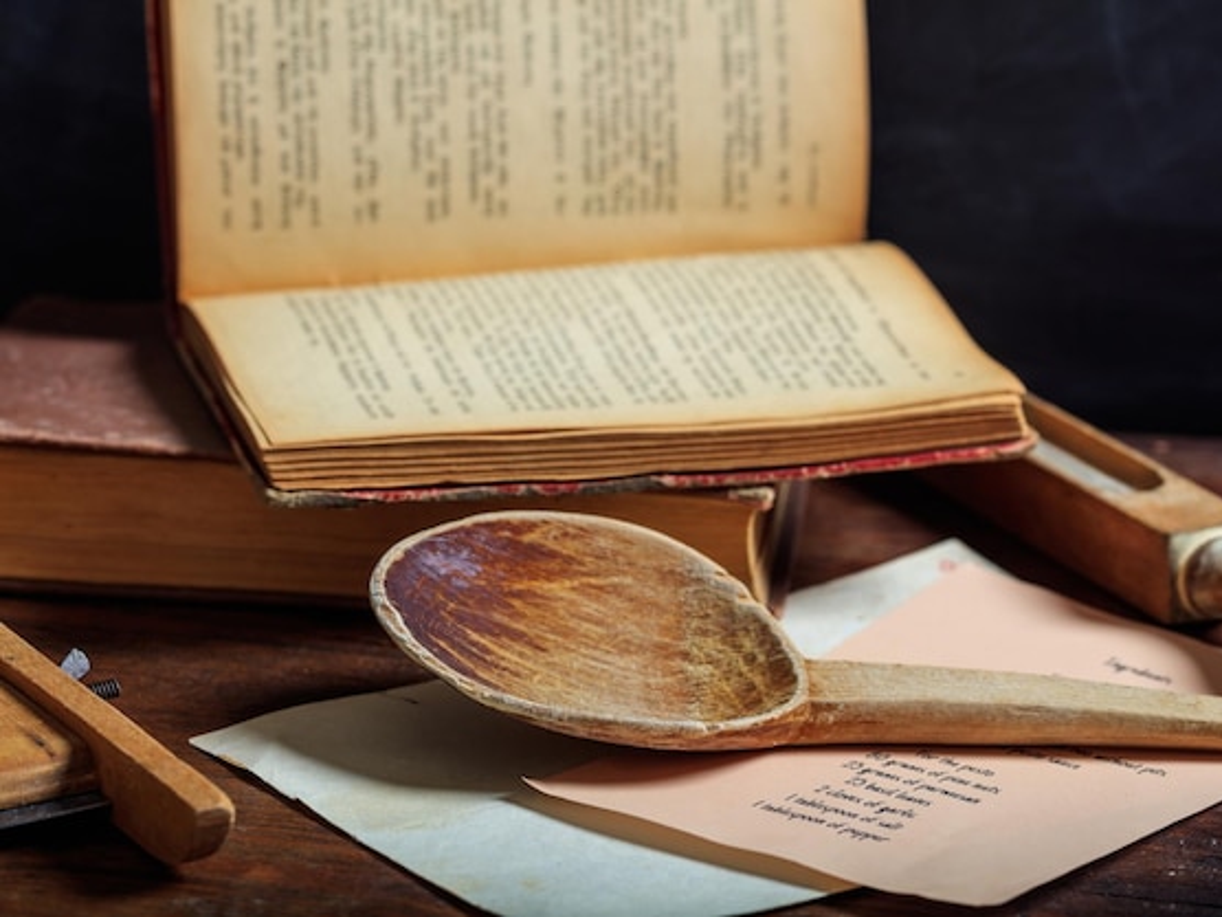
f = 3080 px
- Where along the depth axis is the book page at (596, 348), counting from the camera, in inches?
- Close to 27.8 in.
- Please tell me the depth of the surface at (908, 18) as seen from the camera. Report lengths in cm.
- Depth: 82.2 cm.
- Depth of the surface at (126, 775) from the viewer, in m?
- It's roughly 0.567 m from the lens.
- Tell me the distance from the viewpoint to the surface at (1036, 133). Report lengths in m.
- It's roughly 0.828 m from the lens.
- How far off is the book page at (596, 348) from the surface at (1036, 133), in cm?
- I'd say 17.9 cm.
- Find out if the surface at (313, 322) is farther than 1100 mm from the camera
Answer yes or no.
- No.
